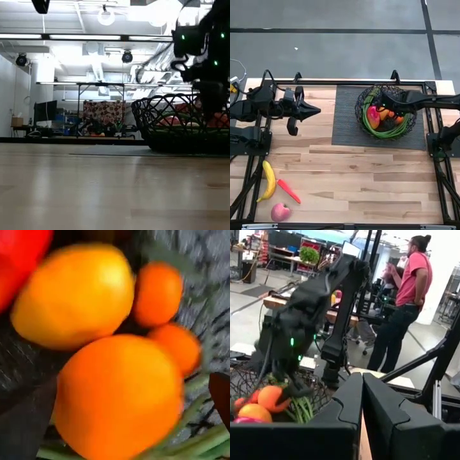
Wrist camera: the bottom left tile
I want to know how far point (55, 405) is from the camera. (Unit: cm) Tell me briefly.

Looks like 11.6 cm.

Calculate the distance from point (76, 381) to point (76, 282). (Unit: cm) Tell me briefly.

Looks like 5.2 cm.

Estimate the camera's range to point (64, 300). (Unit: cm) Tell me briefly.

It's 10.5 cm away.

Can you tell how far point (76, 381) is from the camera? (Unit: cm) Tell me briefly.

Roughly 11.1 cm.

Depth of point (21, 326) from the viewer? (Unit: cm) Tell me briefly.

It's roughly 11.8 cm from the lens.

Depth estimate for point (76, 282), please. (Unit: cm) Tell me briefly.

Somewhere near 10.5 cm.

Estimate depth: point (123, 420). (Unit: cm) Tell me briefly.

It's roughly 10.7 cm from the lens.

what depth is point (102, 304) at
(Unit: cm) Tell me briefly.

11.0 cm.

